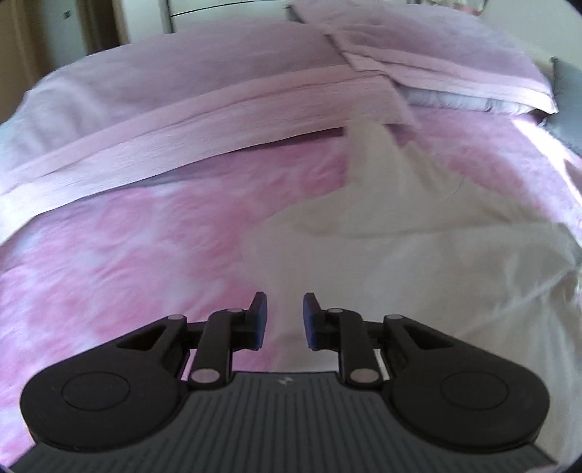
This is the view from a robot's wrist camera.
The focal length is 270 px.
### From this vantage point, how far off is the spot at (443, 222)?
28.0 centimetres

### The spot at (188, 279) — depth?
25.0 centimetres

### Along the viewing direction, how far away is the spot at (421, 104)?
47.5 centimetres

### Let me know the depth of the spot at (370, 167).
30.8 centimetres

### Which lies at the greater depth: the spot at (310, 359) or the spot at (503, 207)?
The spot at (503, 207)

### What's the range from the camera to the spot at (508, 145)?
40.6 centimetres

### What's the 3D distance the spot at (370, 167) to the spot at (508, 145)?
39.7 centimetres

